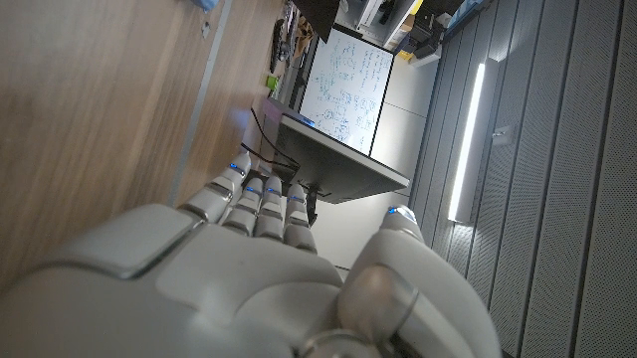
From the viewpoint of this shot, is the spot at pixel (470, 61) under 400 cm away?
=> yes
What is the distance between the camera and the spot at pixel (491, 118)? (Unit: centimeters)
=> The spot at pixel (491, 118) sits about 164.3 cm away.
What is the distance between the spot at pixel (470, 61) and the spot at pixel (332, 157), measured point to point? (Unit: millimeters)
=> 2127 mm or so.
